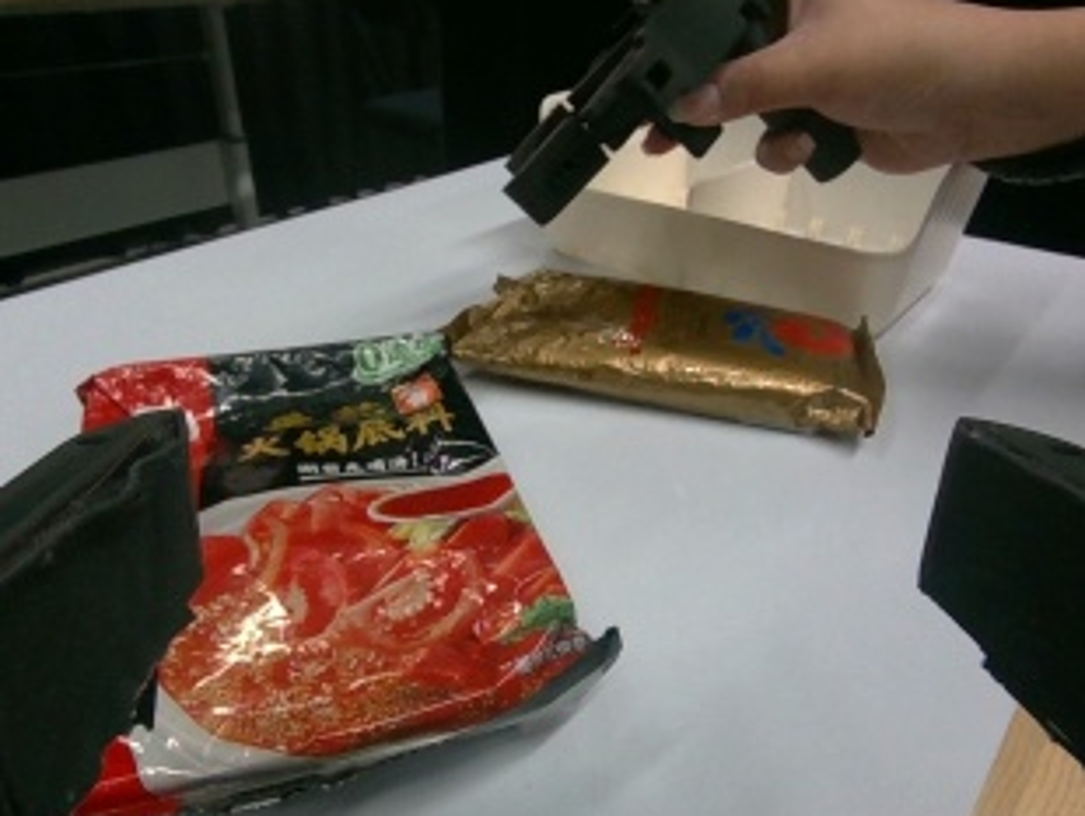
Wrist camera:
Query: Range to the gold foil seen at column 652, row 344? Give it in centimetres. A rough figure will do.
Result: 34
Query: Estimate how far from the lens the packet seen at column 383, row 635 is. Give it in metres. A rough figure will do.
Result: 0.19
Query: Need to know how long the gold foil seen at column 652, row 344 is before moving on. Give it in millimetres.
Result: 187
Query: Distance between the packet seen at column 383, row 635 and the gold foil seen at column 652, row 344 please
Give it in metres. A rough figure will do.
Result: 0.20
